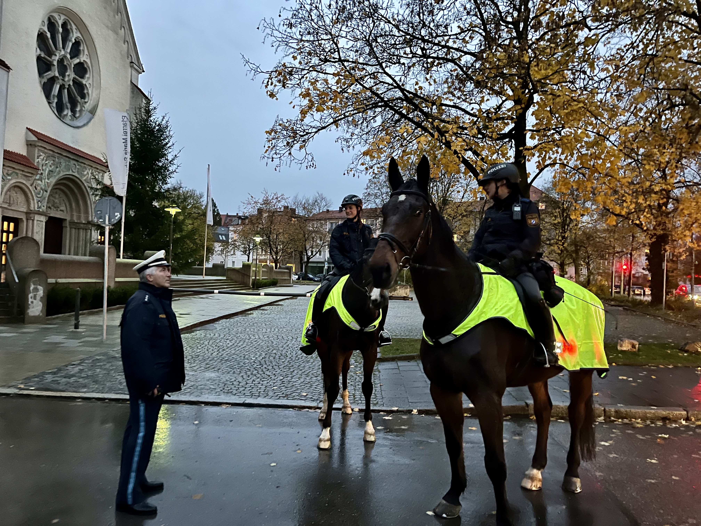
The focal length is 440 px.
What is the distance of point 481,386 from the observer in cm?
315

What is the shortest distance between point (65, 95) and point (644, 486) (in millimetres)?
29173

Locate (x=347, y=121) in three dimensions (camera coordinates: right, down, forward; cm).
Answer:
(-8, -355, 1101)

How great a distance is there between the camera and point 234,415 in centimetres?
593

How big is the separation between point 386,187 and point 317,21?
30310 millimetres

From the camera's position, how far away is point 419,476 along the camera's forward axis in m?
4.14

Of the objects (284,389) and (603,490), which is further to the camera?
(284,389)

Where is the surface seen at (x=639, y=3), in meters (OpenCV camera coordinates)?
(5.01, -4.49, 7.62)

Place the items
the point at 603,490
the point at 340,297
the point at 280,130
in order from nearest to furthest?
the point at 603,490 → the point at 340,297 → the point at 280,130

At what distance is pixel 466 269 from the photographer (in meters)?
3.37

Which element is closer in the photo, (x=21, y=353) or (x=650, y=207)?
(x=21, y=353)

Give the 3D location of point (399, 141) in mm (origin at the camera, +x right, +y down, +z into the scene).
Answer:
(1306, -3208, 11625)

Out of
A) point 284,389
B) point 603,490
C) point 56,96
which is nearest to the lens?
point 603,490

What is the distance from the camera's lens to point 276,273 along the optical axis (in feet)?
165

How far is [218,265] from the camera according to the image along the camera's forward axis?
1852 inches

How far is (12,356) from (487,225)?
9.59 metres

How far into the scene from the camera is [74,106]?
24.9 metres

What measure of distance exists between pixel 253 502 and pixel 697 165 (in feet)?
72.1

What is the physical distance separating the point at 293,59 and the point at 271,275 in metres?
38.3

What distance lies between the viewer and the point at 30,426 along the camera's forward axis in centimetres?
531

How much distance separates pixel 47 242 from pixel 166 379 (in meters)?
24.5

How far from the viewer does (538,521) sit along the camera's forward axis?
3422 millimetres

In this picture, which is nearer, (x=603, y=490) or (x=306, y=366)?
(x=603, y=490)
